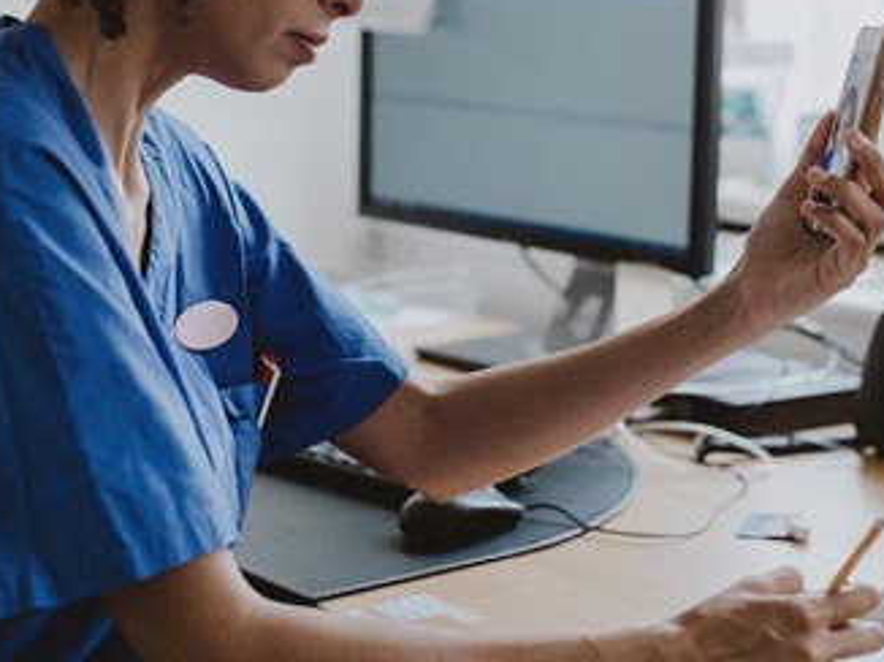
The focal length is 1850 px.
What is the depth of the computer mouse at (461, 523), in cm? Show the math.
Opposite edges: (397, 523), (525, 512)
Actual size ≈ 10.1 cm
Size in pixels = √((525 − 397)² + (523 − 512)²) = 128 px
Depth = focal length × actual size / size in pixels = 1850 × 10.1 / 128 = 146.0 cm
